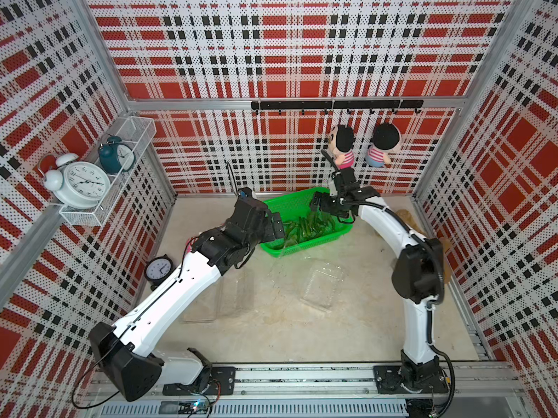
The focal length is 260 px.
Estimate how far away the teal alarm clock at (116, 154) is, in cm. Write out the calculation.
Physical size ≈ 11.1 cm
Opposite edges: (116, 135), (116, 173)
Apparent size = 173 - 135 = 38 px
Depth = focal length * physical size / apparent size = 260 * 11.1 / 38 = 75.9 cm
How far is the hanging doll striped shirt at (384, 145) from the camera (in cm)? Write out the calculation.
Physical size ≈ 16.4 cm
Opposite edges: (379, 167), (390, 123)
Apparent size = sqrt((390 - 379)^2 + (167 - 123)^2) = 45 px
Depth = focal length * physical size / apparent size = 260 * 16.4 / 45 = 94.8 cm
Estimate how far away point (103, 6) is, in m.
0.72
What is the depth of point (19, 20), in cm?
56.2
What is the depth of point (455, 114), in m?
0.96
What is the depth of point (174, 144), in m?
1.07
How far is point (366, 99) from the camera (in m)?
0.92
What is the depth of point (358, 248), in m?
1.03
